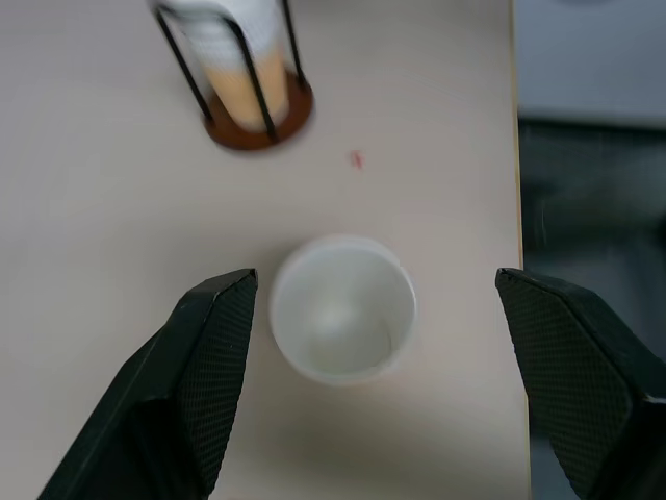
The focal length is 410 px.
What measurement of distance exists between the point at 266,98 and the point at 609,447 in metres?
0.313

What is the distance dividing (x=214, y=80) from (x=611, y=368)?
0.314m

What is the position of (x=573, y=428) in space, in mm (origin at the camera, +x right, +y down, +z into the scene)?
(42, 31, 72)

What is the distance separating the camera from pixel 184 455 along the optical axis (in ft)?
0.212

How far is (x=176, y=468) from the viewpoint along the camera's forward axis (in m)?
0.065

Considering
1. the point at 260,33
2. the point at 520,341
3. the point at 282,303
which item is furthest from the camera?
the point at 260,33

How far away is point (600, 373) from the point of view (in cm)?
6.5

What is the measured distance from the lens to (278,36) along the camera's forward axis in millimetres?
298

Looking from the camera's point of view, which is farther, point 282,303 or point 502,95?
point 502,95

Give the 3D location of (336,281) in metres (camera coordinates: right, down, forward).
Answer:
(0.002, 0.019, 0.258)

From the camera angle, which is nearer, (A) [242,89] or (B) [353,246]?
(B) [353,246]

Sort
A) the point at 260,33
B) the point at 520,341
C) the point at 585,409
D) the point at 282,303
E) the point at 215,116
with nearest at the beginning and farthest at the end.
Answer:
the point at 585,409 < the point at 520,341 < the point at 282,303 < the point at 260,33 < the point at 215,116

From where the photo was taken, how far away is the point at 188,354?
0.065 meters

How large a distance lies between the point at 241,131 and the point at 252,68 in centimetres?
7.8

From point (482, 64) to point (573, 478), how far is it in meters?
0.391

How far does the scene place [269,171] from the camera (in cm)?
34.9

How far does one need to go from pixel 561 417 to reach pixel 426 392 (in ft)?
0.662

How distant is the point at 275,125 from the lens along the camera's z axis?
1.158ft

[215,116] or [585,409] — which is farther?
[215,116]

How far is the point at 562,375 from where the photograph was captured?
0.247 ft

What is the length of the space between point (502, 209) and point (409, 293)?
138 mm

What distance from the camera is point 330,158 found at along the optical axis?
350 millimetres

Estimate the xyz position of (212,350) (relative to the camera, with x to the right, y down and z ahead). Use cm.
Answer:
(-2.1, 1.7, 7.3)
